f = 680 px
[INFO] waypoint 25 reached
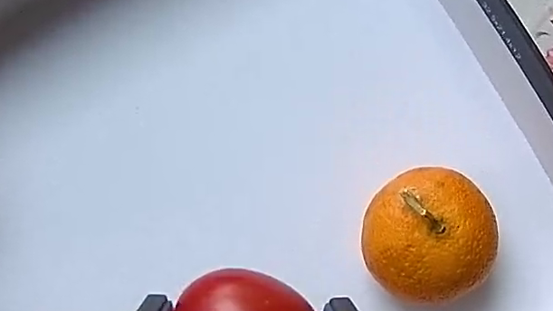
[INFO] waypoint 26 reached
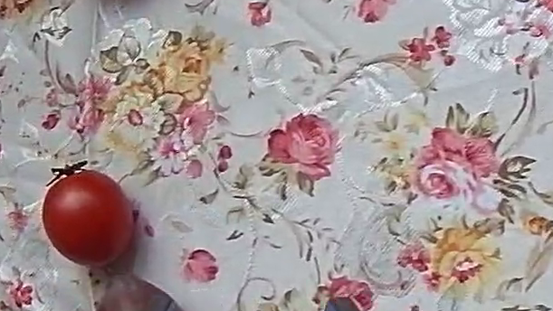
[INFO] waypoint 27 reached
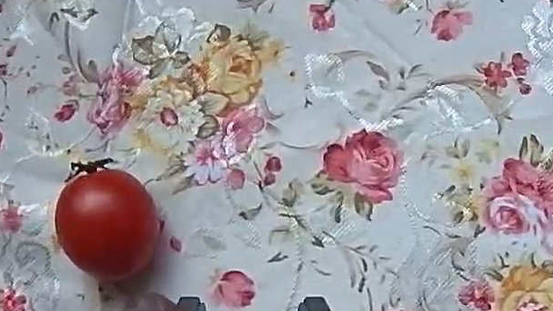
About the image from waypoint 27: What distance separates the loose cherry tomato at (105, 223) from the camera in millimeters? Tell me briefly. It's about 204 millimeters away.
